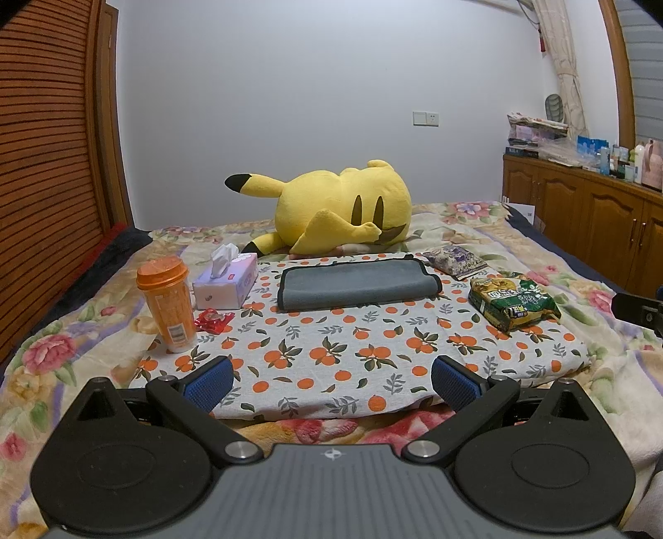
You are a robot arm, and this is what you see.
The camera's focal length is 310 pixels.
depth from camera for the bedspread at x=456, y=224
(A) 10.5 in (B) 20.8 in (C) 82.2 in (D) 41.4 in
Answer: (D) 41.4 in
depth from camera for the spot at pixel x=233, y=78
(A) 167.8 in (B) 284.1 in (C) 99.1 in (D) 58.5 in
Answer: (D) 58.5 in
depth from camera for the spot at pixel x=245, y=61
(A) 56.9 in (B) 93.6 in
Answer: (A) 56.9 in
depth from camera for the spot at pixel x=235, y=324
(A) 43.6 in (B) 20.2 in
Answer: (B) 20.2 in
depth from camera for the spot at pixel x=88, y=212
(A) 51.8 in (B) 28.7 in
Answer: (B) 28.7 in
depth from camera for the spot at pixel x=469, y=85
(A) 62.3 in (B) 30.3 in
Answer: (A) 62.3 in
